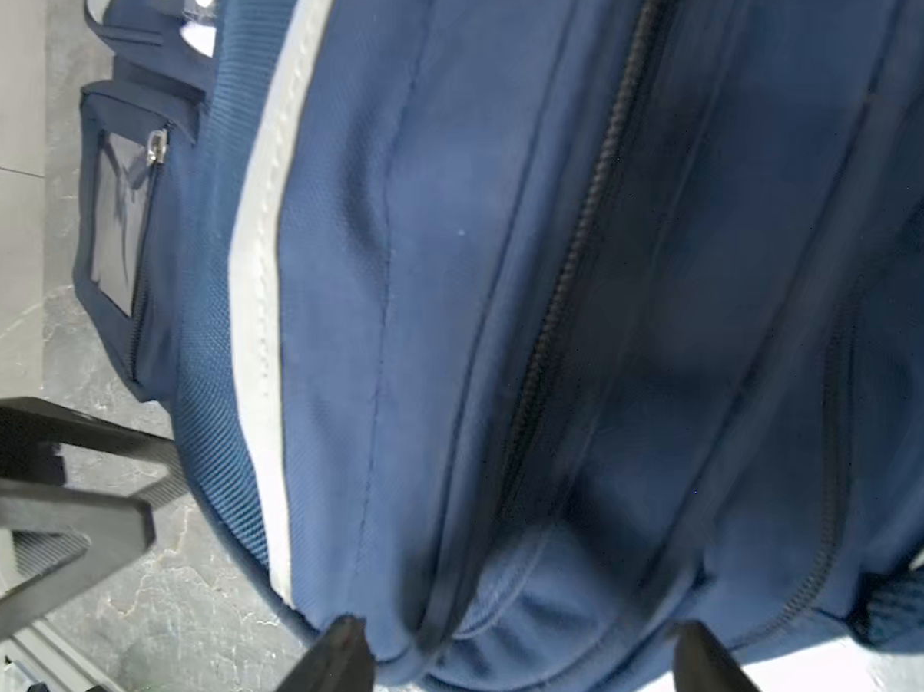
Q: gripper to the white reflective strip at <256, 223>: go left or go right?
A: left
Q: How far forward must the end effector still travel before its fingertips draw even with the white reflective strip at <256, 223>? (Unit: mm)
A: approximately 47 millimeters
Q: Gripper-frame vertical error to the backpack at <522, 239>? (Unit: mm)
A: up 65 millimeters
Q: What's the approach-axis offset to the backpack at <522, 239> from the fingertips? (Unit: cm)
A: approximately 2.0 centimeters
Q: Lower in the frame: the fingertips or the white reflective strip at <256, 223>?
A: the fingertips
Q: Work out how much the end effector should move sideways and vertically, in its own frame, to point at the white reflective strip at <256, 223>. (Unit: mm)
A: left 59 millimeters / up 61 millimeters
